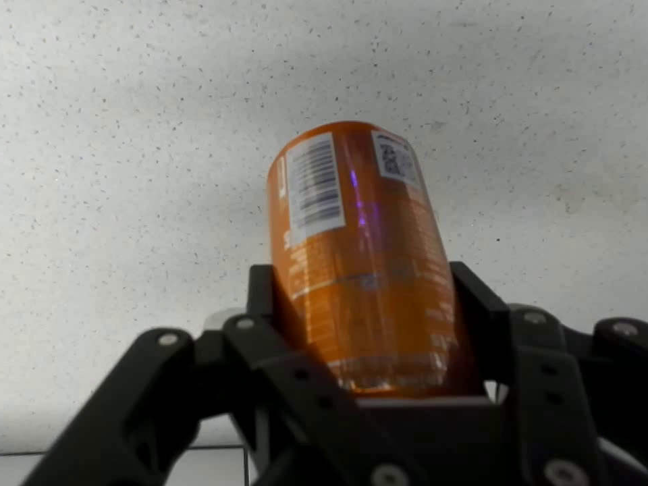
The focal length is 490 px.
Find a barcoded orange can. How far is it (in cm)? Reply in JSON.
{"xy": [368, 311], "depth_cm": 12.5}
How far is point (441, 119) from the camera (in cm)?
36.9
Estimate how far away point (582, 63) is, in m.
0.35
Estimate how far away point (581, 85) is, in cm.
36.1
